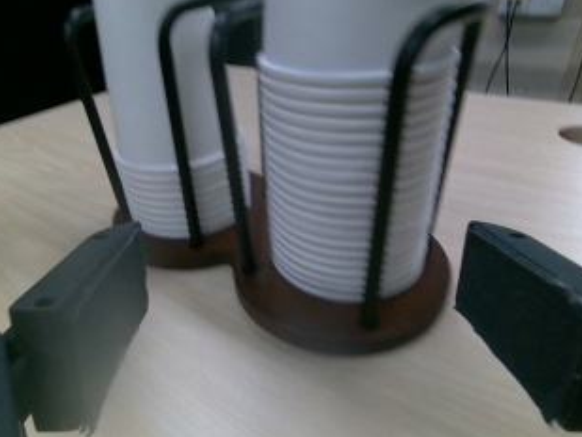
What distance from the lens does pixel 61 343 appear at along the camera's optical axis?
0.202 ft

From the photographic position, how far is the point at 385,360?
0.171 metres

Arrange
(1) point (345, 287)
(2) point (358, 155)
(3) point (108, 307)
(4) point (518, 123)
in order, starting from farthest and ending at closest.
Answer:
1. (4) point (518, 123)
2. (1) point (345, 287)
3. (2) point (358, 155)
4. (3) point (108, 307)

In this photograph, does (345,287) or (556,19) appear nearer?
(345,287)

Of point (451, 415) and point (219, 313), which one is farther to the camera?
point (219, 313)

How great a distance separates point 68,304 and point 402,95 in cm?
9.9

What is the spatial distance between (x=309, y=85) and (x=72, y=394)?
0.109 metres

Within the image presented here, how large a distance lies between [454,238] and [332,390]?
12.4cm

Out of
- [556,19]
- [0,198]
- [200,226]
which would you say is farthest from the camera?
[556,19]

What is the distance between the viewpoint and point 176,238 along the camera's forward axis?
0.227 meters

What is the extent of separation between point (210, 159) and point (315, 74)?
0.095m

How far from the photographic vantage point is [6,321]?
0.635 feet

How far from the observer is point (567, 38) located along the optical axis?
1326 millimetres

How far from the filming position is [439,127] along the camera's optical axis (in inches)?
6.07

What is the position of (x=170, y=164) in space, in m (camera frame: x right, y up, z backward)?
(-0.062, 0.027, -0.206)

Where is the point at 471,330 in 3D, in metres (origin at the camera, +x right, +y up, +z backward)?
(0.078, -0.049, -0.182)

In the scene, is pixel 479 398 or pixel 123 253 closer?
pixel 123 253

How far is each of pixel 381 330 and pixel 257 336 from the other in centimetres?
5.4

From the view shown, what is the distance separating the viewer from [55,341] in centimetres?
6.1

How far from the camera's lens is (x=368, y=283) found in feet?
0.520

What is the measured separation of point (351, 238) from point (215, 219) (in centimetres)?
9.3

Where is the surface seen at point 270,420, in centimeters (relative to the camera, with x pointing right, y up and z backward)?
(-0.8, -7.4, -14.9)

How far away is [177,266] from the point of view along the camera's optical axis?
221mm
